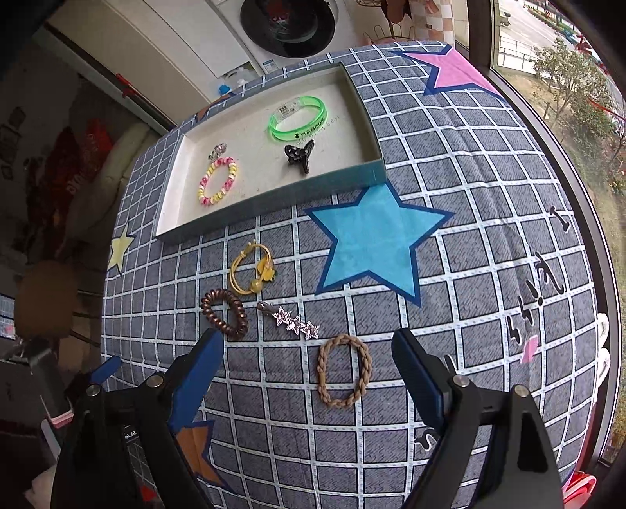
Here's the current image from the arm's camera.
- est. distance the surface at (x=313, y=329) to the surface at (x=225, y=442): 166 mm
- the surface at (x=313, y=329) distance to camera: 198 mm
- the surface at (x=456, y=109) / the surface at (x=230, y=192) distance: 301 mm
- range the surface at (x=319, y=153) to the surface at (x=165, y=239): 223 mm
- the surface at (x=230, y=192) distance from lens: 278 mm
- the surface at (x=153, y=396) or the surface at (x=319, y=153) farther away: The surface at (x=319, y=153)
- the surface at (x=165, y=239) z distance from camera: 279 mm
